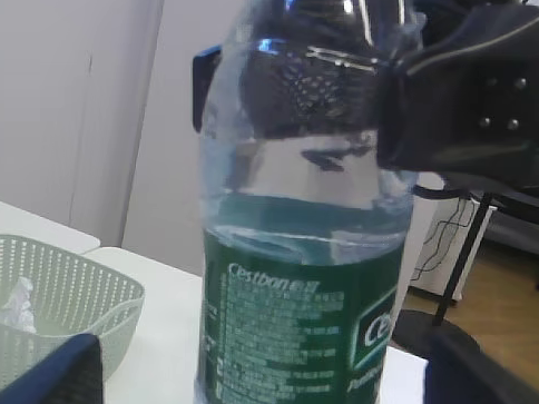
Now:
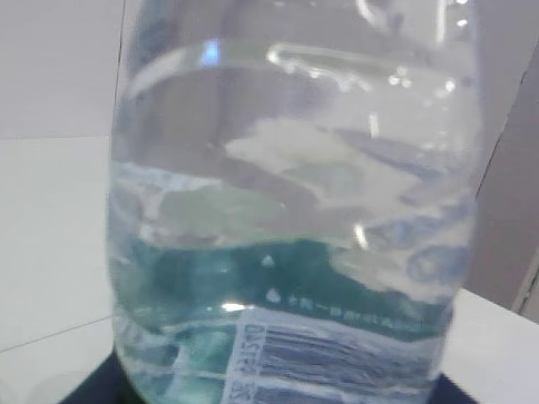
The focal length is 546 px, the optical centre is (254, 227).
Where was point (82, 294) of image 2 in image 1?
out of view
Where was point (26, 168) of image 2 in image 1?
out of view
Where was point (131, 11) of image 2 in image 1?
out of view
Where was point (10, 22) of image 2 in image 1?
out of view
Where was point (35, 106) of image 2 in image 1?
out of view
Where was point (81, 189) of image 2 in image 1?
out of view
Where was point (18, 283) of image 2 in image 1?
out of view
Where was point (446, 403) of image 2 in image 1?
on the gripper
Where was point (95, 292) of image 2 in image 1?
out of view
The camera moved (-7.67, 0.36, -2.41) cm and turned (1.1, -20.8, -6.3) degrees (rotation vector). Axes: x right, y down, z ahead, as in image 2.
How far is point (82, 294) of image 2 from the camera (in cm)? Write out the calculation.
In image 1: out of view, so can't triangulate
Depth ~ 62.1 cm
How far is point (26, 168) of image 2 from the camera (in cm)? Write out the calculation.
In image 1: out of view, so can't triangulate
Depth ~ 94.0 cm
